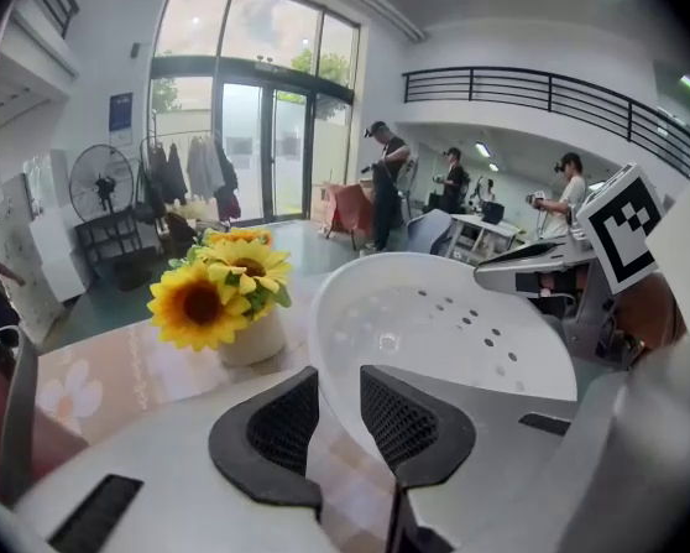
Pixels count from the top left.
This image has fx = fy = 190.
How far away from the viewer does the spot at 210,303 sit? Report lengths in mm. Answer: 154 mm
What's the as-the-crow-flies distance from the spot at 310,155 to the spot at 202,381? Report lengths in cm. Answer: 370.8 cm
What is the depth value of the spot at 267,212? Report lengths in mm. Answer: 3002 mm
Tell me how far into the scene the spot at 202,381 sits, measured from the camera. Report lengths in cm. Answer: 17.7 cm
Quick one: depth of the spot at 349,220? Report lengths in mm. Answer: 2352 mm
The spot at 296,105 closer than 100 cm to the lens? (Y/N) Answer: N
